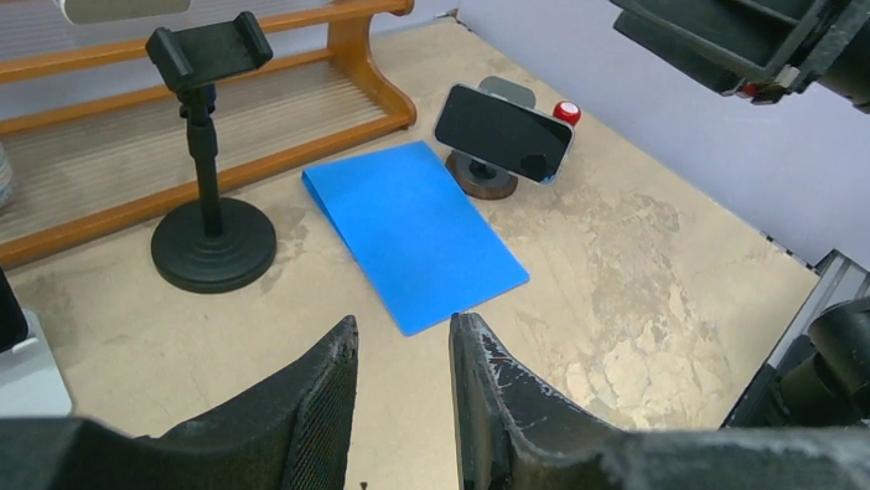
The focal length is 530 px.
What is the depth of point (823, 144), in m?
0.67
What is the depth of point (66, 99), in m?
0.58
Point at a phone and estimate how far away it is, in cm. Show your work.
Location: (509, 137)
Edges: (443, 110), (563, 157)
Apparent span = sqrt((563 - 443)^2 + (157 - 110)^2) = 129 px
True span: about 14.4 cm
Distance from the camera = focal length * true span / apparent span = 530 * 14.4 / 129 = 59.2 cm
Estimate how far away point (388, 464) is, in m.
0.41
